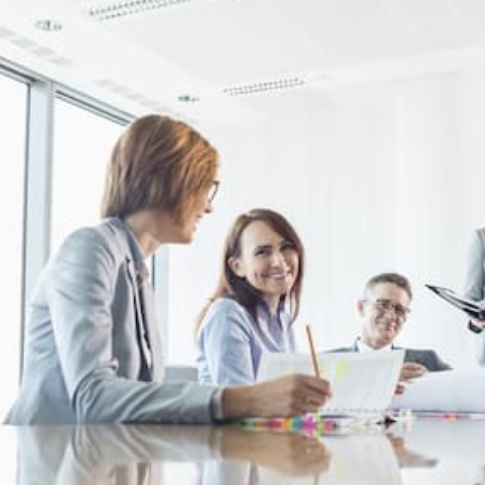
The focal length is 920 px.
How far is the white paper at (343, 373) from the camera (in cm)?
161.5
